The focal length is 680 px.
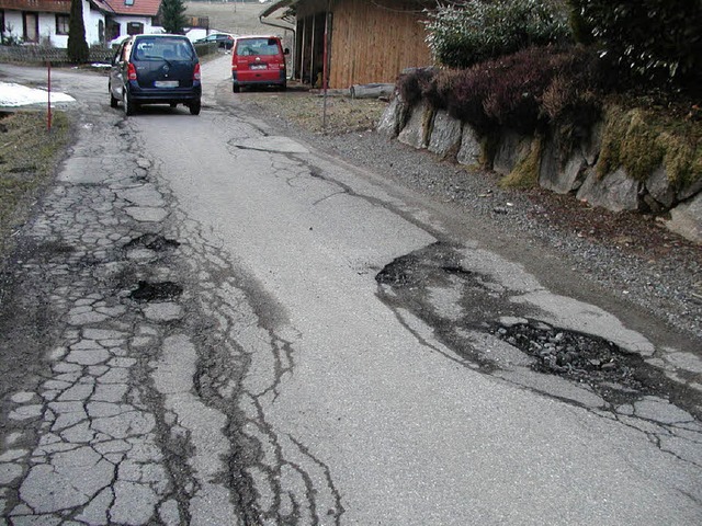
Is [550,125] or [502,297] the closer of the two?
[502,297]

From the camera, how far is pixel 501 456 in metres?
3.72

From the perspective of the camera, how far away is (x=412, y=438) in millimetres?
3846

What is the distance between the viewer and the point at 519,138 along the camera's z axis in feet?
33.2

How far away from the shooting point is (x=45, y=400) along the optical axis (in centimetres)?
409

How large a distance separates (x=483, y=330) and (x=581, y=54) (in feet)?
19.7

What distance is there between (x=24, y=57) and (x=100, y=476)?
1777 inches

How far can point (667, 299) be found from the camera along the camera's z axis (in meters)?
6.10

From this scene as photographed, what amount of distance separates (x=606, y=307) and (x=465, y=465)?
286cm

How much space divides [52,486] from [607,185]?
7159 mm

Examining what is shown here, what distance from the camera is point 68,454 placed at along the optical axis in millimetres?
3572

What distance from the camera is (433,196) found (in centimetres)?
958

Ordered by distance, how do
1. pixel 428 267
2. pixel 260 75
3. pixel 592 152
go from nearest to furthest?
pixel 428 267 < pixel 592 152 < pixel 260 75

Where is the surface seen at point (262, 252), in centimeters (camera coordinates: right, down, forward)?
(-90, -11, 695)

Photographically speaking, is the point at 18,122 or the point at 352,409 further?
the point at 18,122

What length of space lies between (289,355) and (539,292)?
2.59m

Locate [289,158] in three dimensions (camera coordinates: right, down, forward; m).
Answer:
(-1.07, -1.81, 11.80)

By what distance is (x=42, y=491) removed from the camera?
3277 millimetres

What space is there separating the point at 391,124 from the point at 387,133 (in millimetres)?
187

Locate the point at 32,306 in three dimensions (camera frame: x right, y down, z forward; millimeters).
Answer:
(-2543, 346, 5449)

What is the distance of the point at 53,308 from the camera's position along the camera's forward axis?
5.43 m

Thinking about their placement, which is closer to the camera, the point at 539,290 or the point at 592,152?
the point at 539,290

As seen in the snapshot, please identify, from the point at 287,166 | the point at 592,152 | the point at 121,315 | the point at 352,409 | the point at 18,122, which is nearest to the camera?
the point at 352,409
